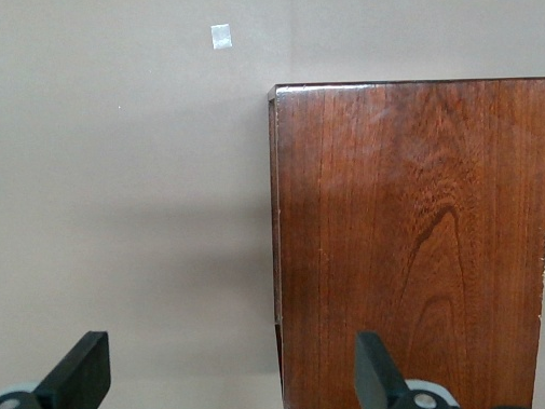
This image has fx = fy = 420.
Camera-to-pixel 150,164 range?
0.572 metres.
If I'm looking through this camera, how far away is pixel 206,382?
0.646 metres.
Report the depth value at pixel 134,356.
0.630 metres.
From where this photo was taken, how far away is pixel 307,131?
0.364 metres.
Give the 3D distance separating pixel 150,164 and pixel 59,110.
0.140 metres.
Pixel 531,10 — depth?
0.560 metres.
